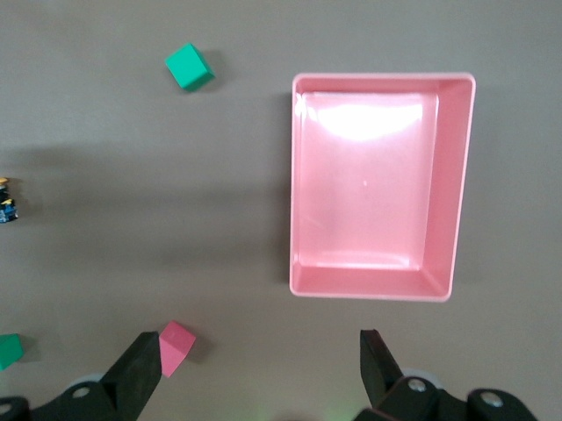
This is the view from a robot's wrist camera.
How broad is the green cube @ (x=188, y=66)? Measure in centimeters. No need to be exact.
It measures about 5 cm.
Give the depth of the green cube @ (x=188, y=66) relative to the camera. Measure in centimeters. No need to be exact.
Depth: 51 cm.
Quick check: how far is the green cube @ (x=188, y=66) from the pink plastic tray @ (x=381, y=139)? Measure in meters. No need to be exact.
My estimate is 0.33 m.
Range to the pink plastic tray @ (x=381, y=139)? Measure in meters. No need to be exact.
I'd say 0.56 m.
